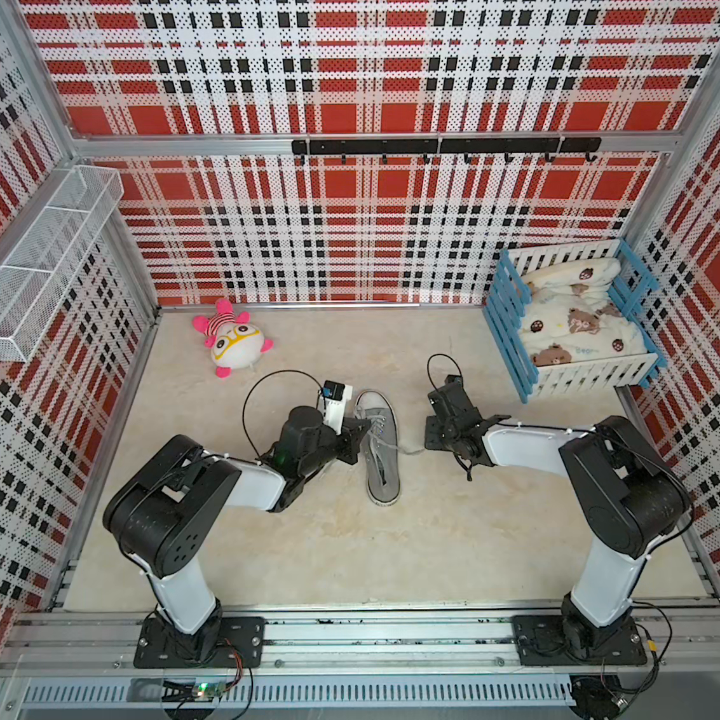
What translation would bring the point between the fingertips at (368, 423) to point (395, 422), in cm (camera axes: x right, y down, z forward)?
6.0, 0.9, 6.6
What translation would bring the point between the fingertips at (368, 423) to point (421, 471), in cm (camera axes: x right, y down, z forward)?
11.0, 10.3, 2.7
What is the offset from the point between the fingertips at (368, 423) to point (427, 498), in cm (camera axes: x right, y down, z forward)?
11.5, 14.4, -1.2
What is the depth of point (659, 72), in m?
0.834
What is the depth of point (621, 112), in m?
0.889
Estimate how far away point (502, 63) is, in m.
0.821
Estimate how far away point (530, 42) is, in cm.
79.6
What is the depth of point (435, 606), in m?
0.808
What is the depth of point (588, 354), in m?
1.023
